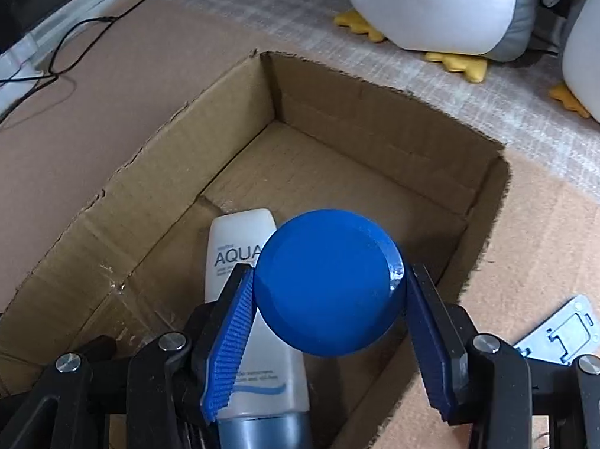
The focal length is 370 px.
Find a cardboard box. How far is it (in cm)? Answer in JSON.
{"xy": [288, 134], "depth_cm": 25.0}
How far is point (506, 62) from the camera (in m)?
0.299
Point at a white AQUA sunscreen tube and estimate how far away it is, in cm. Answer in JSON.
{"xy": [265, 419], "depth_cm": 12.8}
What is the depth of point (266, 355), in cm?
14.6
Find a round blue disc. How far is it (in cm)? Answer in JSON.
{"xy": [327, 275], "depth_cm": 10.4}
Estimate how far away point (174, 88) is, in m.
0.296
